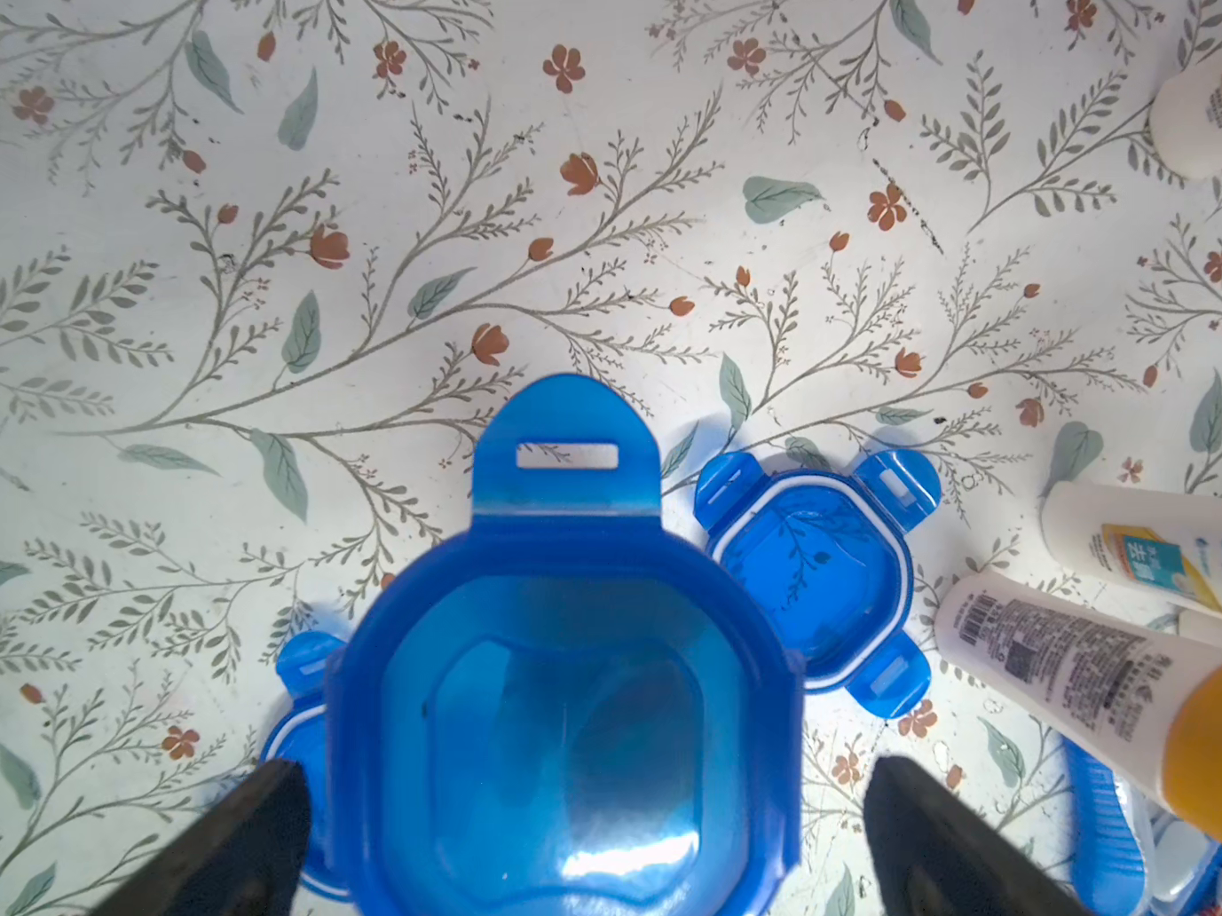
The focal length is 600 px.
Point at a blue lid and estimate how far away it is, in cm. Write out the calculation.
Location: (569, 663)
Edge pixels: (381, 594), (785, 874)
Size in pixels = √((785 − 381)² + (874 − 594)²) = 492 px
True size ≈ 8.4 cm
Depth = focal length × true size / size in pixels = 600 × 8.4 / 492 = 10.2 cm
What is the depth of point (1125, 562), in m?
0.210
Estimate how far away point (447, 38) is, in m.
0.233
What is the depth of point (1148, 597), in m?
0.244
